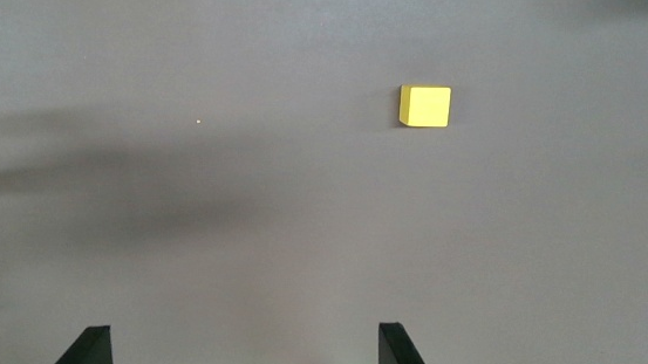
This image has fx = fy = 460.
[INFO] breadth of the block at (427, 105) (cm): 6
